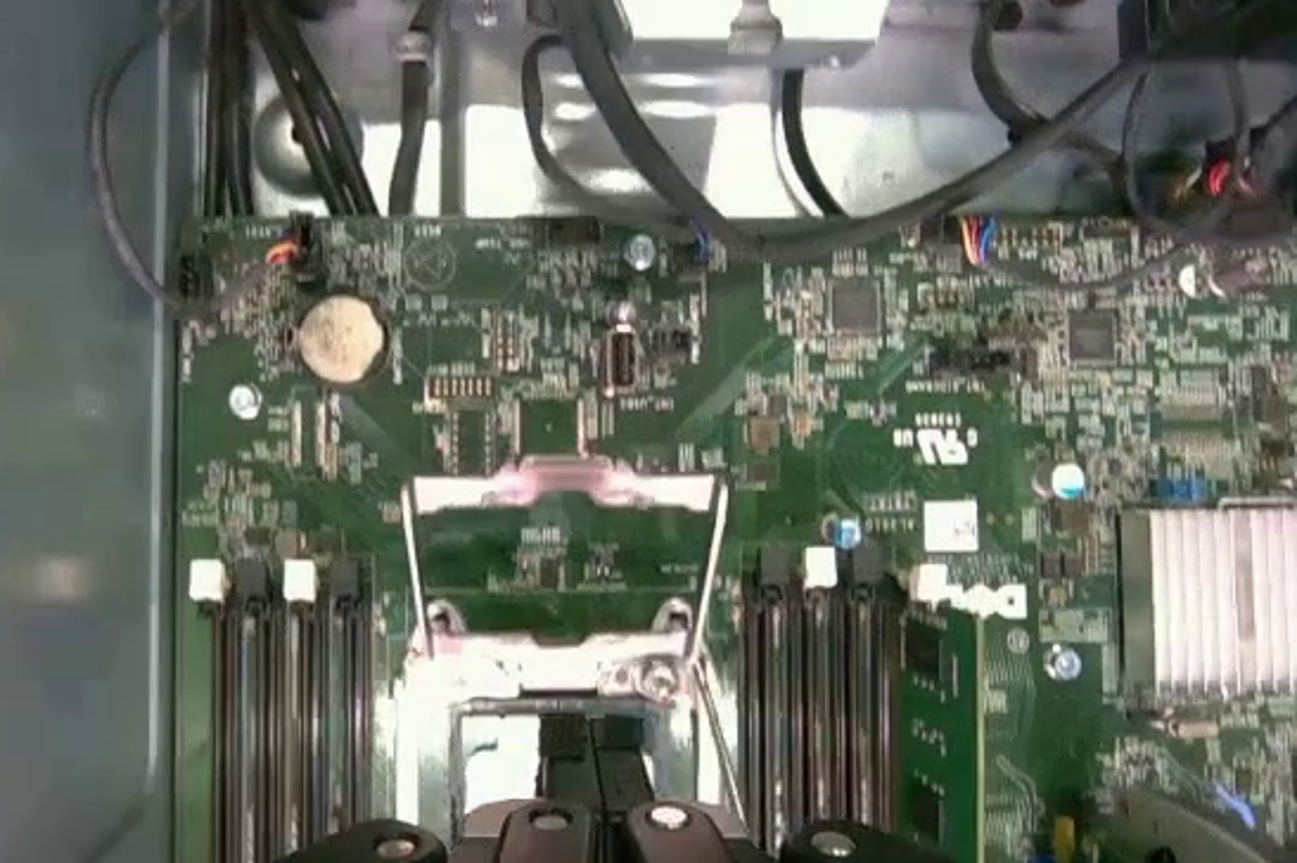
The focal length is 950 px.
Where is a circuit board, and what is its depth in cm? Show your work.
Position in the image: (904, 413)
Endpoints: (179, 557), (1120, 557)
Size in pixels = 1120 - 179 = 941 px
Real size ≈ 22.5 cm
Distance = focal length * real size / size in pixels = 950 * 22.5 / 941 = 22.7 cm
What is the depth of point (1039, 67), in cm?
24.4
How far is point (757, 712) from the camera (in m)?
0.220
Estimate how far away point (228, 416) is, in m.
0.223
